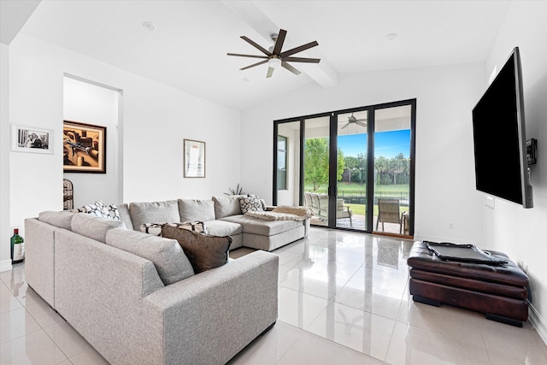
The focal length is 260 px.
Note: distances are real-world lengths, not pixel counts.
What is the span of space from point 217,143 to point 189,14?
11.5 feet

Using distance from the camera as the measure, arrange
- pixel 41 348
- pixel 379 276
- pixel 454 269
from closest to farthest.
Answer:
pixel 41 348, pixel 454 269, pixel 379 276

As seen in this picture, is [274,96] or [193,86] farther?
[274,96]

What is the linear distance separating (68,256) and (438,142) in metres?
5.54

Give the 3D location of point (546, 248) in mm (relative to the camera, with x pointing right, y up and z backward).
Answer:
(2059, -496, -1938)

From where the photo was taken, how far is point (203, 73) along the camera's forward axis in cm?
524

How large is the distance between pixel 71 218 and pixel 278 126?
5.29 meters

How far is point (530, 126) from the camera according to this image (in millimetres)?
2262

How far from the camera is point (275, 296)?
1993mm

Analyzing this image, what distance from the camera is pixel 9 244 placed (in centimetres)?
324

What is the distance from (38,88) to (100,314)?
12.5 ft

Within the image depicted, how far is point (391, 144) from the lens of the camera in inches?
208

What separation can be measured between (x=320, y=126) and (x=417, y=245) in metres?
3.93

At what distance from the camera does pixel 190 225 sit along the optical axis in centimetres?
207

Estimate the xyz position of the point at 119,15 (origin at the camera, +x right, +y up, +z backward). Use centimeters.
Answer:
(-209, 226, -349)

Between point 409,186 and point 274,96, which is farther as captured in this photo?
point 274,96

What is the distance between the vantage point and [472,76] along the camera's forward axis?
14.6 feet

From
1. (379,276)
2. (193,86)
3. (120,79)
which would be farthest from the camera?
(193,86)

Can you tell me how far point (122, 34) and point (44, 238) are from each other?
3.14 meters

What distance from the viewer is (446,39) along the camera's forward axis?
12.7ft

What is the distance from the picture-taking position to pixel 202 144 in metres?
6.35

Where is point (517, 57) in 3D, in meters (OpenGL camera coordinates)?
(1.74, 0.89, -1.83)
